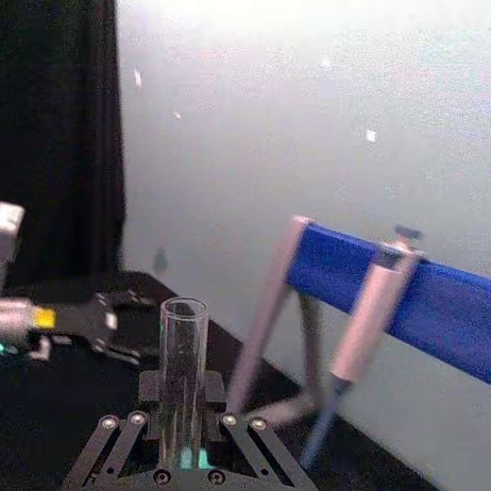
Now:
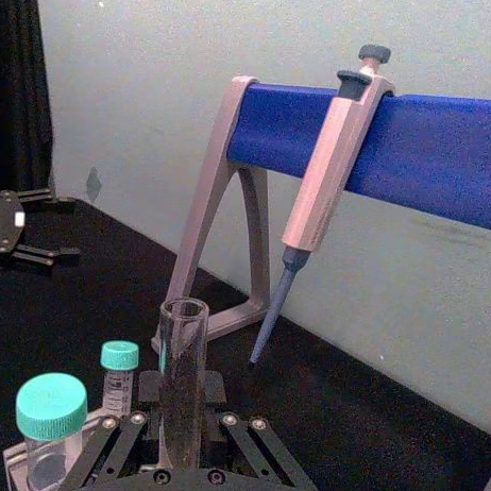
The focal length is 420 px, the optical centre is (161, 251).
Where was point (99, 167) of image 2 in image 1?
[167, 247]
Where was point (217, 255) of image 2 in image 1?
[274, 346]
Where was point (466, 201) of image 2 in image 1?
[485, 362]
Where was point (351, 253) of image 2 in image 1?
[398, 365]
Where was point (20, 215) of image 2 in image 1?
[111, 316]
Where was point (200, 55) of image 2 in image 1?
[264, 173]
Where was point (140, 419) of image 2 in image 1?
on the gripper
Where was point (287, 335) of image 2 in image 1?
[338, 433]
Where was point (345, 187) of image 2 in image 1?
[386, 330]
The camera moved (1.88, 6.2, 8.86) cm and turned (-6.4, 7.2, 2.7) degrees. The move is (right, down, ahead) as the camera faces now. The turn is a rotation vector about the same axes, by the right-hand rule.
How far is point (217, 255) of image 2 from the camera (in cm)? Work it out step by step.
Same point in image 1: (274, 346)
Lens distortion: small
Without the rotation = (274, 346) rotated by (6.4, -7.2, -2.7) degrees = (221, 292)
Parallax in y = 292 - 255 = 37 px
Pixels from centre = 292 - 251 = 41 px
Depth = (focal length * move down - pixels from centre * move ahead) / parallax = (420 * 6.2 - 41 * 8.86) / 37 = (2604 - 363.26) / 37 = 2240.74 / 37 = 60.6 cm
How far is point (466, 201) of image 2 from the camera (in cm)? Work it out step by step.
Same point in image 1: (485, 362)
Lens distortion: small
Without the rotation = (485, 362) rotated by (6.4, -7.2, -2.7) degrees = (406, 294)
Parallax in y = 294 - 201 = 93 px
Pixels from centre = 294 - 251 = 43 px
Depth = (focal length * move down - pixels from centre * move ahead) / parallax = (420 * 6.2 - 43 * 8.86) / 93 = (2604 - 380.98) / 93 = 2223.02 / 93 = 23.9 cm
